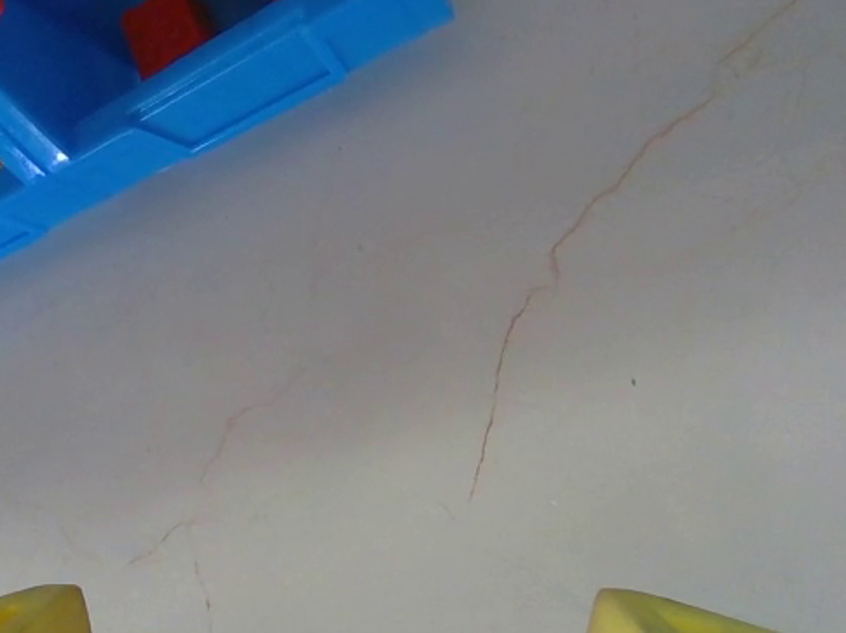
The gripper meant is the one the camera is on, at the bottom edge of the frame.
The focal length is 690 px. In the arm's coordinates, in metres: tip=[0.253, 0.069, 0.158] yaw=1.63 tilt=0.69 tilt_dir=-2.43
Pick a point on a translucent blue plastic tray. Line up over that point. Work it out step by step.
Translucent blue plastic tray: pixel (75, 156)
Going straight down, the gripper lands at: (537, 504)
Gap right in the picture ~ -0.150 m
Gap up in the picture ~ 0.122 m
Picture right, in the arm's axes = (cos(yaw), sin(yaw)) = (cos(1.63), sin(1.63)) = (-0.059, 0.998)
Picture up, in the arm's axes = (-sin(yaw), cos(yaw)) = (-0.998, -0.059)
Move = gap right * picture right + gap up * picture up = -0.150 * (-0.059, 0.998) + 0.122 * (-0.998, -0.059) = (-0.113, -0.157) m
Goal = tip + move = (0.253, 0.069) + (-0.113, -0.157) = (0.140, -0.088) m
Length of the move = sqrt((-0.113)**2 + (-0.157)**2) = 0.193 m
Already lined up (within 0.02 m)? 0.193 >= 0.02, so no
